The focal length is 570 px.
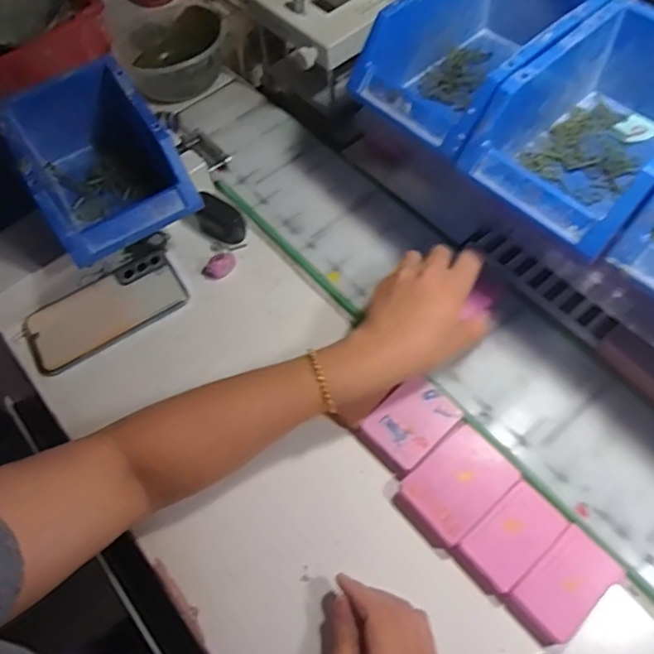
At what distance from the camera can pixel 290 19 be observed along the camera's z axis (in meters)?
0.555

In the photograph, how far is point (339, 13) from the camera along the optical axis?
22.27 inches

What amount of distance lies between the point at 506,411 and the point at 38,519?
340mm

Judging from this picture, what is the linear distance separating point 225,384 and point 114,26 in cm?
59.4

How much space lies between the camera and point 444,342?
0.434 metres

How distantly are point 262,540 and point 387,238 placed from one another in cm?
29.8

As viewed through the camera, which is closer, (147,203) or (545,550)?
(545,550)

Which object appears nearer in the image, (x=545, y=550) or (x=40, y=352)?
(x=545, y=550)

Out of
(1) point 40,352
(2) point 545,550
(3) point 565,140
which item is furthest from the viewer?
(1) point 40,352

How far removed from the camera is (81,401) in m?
0.520

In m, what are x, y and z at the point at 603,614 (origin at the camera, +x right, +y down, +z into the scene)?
(0.190, 0.198, 0.393)

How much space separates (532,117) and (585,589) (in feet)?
1.130

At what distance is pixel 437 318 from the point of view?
17.03 inches

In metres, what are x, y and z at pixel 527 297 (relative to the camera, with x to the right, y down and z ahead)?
(0.180, -0.026, 0.512)

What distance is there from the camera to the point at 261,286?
21.83 inches

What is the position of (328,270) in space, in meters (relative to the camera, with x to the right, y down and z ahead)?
(0.001, -0.055, 0.549)

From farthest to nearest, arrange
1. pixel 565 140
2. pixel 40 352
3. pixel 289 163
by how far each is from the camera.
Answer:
pixel 289 163 > pixel 40 352 > pixel 565 140

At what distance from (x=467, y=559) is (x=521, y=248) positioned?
0.969 ft

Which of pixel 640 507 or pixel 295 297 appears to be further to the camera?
pixel 295 297

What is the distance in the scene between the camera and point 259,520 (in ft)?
1.456

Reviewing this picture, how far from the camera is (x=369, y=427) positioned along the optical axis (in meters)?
0.458

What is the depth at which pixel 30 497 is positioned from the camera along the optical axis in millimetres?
318

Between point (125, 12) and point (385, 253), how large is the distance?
1.763 ft
